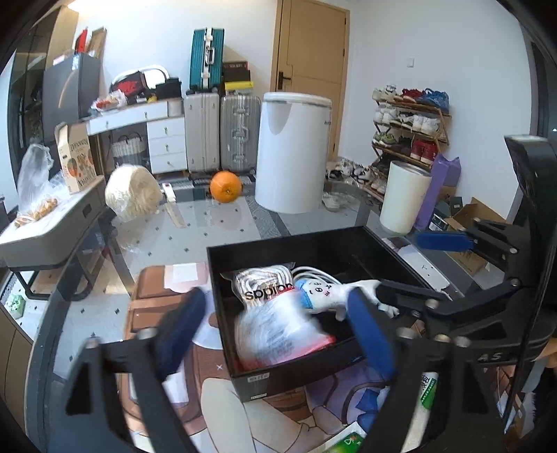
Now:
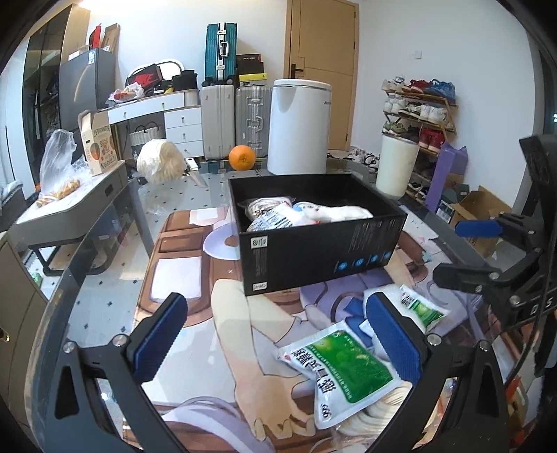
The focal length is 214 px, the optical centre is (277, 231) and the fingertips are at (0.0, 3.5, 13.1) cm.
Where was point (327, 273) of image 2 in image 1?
[337, 369]
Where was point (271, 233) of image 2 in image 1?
[274, 368]
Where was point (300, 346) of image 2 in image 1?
out of view
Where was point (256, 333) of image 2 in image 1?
[259, 445]
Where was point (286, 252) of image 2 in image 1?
[291, 373]
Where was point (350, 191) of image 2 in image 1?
[363, 248]
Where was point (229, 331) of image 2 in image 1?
[228, 445]
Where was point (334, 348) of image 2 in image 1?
out of view
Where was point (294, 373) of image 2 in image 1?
out of view
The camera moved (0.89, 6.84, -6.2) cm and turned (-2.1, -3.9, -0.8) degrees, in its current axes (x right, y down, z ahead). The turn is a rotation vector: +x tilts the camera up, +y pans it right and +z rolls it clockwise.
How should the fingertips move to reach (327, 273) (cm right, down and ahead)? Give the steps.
In image 1: (337, 369)
Lens distortion: too large to triangulate
Depth by eye ≈ 20.9 cm
Right of the camera ≈ 5.0 cm
Down from the camera ≈ 4.2 cm
Offset = (right, down, depth) - fingertips = (5.0, 4.2, 20.9) - (0.0, 3.5, 13.1) = (5.0, 0.7, 7.8) cm
If I closed now, would that point be between the fingertips? no
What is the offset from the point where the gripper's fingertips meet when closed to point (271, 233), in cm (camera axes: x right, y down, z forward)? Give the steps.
In image 1: (274, 368)
Lens distortion: too large to triangulate
Depth by eye ≈ 16.1 cm
Right of the camera = (x - centre x) · depth / focal length = (271 - 277) · 16.1 / 214 = -0.5 cm
Down from the camera = (y - centre y) · depth / focal length = (233 - 231) · 16.1 / 214 = 0.2 cm
Offset = (right, down, depth) - fingertips = (-0.5, 0.2, 16.1) - (0.0, 3.5, 13.1) = (-0.5, -3.3, 3.0) cm
If I closed now, would that point be between the fingertips? no
